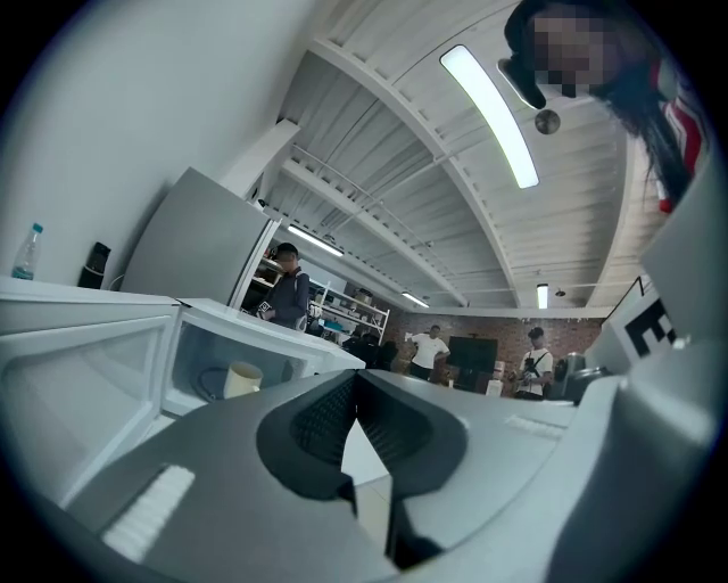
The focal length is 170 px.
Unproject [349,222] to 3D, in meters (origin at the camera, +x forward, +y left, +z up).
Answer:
(2.984, 0.195, 1.195)

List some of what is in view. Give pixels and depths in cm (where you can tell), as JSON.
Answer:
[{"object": "open door", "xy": [79, 380]}, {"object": "cup", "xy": [240, 378], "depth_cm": 30.0}]

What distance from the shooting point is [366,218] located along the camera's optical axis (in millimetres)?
2558

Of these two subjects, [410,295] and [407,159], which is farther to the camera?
[410,295]

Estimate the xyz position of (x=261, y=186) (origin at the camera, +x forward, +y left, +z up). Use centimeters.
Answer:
(148.8, 103.7, 106.9)

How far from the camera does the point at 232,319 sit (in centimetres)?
28.3

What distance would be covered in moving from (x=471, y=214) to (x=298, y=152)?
238.3 centimetres

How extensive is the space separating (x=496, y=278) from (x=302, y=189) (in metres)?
4.000

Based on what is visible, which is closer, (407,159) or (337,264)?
(407,159)

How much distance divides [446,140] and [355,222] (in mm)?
1957

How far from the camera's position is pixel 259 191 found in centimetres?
155.1

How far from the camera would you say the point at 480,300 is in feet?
12.618

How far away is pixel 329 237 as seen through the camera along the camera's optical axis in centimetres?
294.0

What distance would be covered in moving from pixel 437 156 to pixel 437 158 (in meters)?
0.022

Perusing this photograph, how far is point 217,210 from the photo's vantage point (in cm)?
59.2

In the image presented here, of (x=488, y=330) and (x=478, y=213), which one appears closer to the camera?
(x=478, y=213)

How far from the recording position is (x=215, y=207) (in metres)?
0.583

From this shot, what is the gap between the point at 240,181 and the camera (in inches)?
43.58
